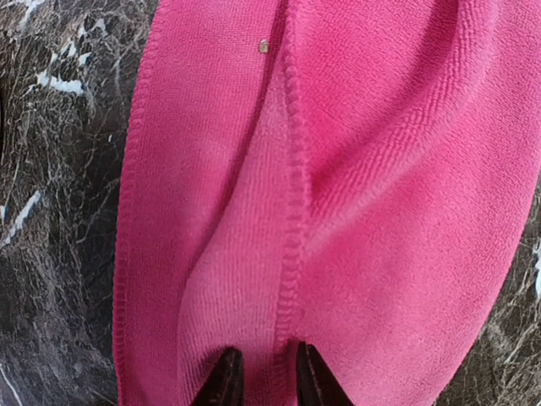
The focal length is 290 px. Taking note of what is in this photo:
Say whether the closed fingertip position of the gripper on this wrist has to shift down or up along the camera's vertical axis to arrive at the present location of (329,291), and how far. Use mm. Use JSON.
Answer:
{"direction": "up", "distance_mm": 26}

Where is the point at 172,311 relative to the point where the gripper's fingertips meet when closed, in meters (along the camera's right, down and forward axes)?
(-0.037, -0.013, 0.009)

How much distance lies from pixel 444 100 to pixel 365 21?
36 millimetres

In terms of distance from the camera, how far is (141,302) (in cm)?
10.4

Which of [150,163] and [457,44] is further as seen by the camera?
[150,163]

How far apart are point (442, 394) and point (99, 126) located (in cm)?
19.4

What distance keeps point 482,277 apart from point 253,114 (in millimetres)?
97

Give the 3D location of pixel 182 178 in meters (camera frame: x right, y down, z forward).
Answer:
(-0.027, -0.008, 0.095)

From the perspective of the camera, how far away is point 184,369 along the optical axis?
3.53 inches

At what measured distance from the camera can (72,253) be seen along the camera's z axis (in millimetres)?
113

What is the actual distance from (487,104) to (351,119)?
5.0 cm

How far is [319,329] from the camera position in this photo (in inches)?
3.59

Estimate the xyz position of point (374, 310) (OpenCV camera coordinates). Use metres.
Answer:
(0.037, 0.036, 0.088)

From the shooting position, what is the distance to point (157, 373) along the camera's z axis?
10.7 cm

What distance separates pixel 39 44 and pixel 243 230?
146mm

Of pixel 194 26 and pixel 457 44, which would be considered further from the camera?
pixel 194 26

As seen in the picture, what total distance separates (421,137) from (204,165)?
0.225ft

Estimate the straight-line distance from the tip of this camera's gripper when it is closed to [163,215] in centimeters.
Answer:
6.3

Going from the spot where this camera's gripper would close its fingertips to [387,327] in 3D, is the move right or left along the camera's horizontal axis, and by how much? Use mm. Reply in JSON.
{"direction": "right", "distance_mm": 40}

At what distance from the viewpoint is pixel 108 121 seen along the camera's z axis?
0.337 ft

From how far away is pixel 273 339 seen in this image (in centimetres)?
8.7

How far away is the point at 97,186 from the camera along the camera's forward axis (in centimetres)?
10.7

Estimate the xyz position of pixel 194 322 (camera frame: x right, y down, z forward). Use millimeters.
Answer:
(-22, 39, 88)

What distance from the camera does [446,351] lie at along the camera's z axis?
0.276ft
